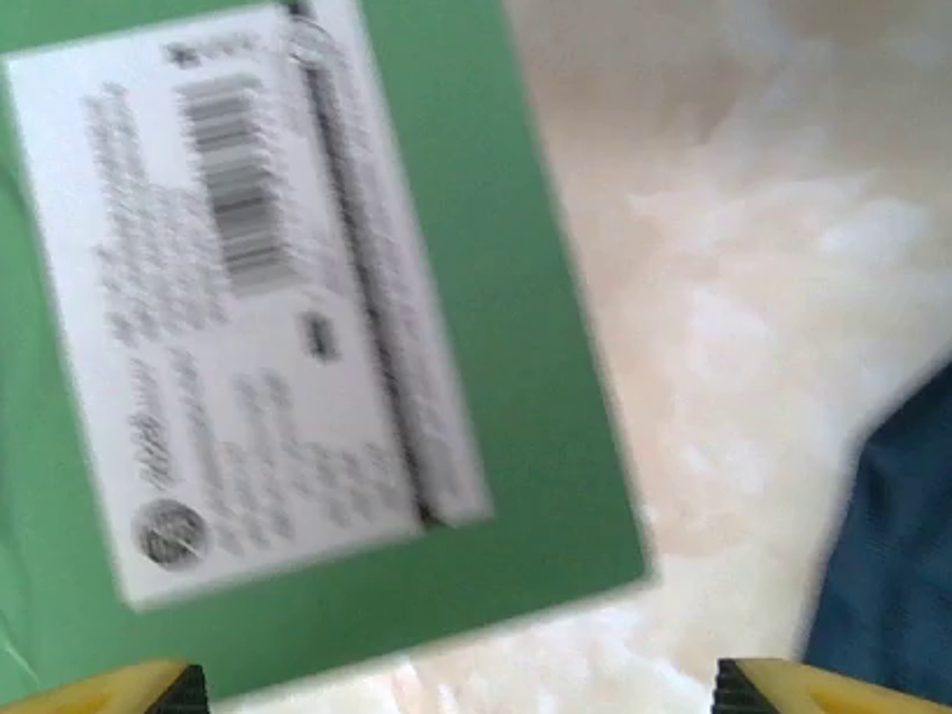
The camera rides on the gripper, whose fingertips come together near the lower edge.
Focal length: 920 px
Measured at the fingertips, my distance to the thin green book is 55 millimetres.
